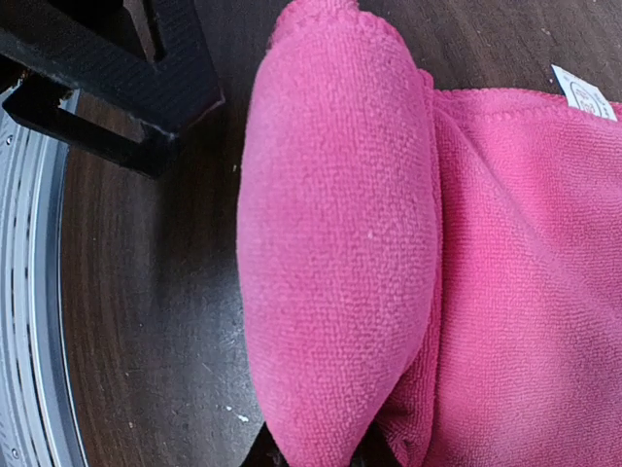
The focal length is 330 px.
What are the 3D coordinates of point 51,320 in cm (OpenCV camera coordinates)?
(-17.3, 5.8, 16.1)

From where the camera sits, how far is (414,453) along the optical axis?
73mm

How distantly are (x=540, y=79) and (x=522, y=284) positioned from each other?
0.289 ft

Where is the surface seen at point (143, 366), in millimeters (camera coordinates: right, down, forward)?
(-80, 63, 130)

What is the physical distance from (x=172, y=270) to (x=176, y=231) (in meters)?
0.017

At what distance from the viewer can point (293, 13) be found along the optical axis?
64mm

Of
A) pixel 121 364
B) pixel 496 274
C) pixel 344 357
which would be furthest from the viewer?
pixel 121 364

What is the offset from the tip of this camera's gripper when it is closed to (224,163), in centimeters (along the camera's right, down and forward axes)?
(-4.0, -8.3, 4.1)

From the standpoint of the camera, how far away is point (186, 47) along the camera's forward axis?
0.061m

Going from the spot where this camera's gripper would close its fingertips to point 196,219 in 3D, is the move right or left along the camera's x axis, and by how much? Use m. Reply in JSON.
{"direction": "left", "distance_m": 0.052}

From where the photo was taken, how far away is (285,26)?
6.3 centimetres

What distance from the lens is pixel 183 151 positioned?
0.141 metres

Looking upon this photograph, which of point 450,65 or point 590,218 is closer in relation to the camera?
point 590,218

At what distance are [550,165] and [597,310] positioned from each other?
45 millimetres

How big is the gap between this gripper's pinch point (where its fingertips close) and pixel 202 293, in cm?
6.6

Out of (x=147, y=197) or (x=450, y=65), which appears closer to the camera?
(x=450, y=65)

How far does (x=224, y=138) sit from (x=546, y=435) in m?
0.159

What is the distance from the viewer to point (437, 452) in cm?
7.6

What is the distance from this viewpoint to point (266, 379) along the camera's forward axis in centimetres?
6.1

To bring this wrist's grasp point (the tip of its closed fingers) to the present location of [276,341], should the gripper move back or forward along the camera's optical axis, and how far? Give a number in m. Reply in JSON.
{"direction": "back", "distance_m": 0.033}

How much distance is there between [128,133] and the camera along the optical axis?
15.6 centimetres

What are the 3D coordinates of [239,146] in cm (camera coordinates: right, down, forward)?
(-3.2, -3.6, 13.3)

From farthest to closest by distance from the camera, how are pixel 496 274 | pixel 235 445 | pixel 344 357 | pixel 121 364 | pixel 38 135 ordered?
1. pixel 38 135
2. pixel 121 364
3. pixel 235 445
4. pixel 496 274
5. pixel 344 357

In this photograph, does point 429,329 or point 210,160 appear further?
point 210,160

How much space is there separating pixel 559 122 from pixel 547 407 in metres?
0.085

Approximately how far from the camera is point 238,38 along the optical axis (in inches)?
5.70

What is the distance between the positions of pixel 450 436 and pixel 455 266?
0.160ft
